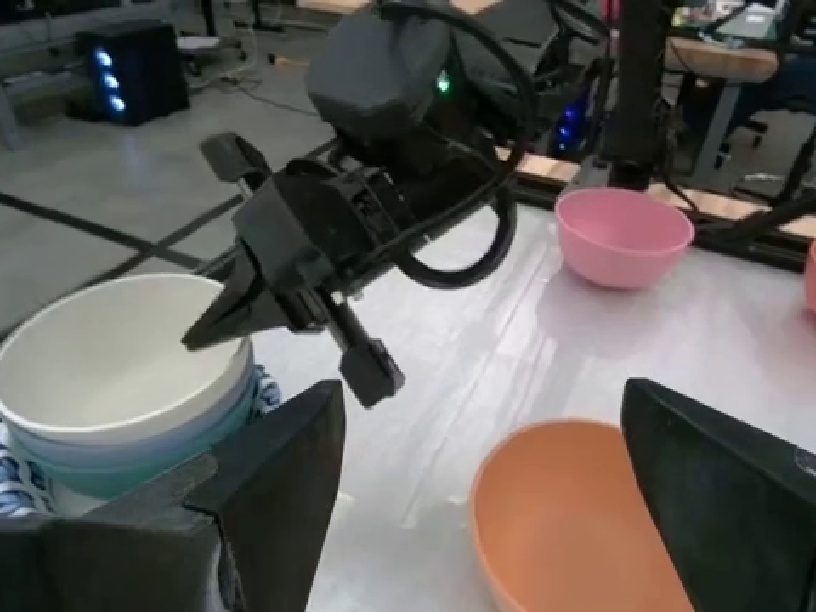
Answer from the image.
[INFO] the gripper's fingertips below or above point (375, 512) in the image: above
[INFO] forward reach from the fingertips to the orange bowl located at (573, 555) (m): 0.200
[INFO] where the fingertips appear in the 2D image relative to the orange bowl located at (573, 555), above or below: above
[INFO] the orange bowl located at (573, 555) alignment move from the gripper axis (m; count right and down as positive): (0.086, 0.228)
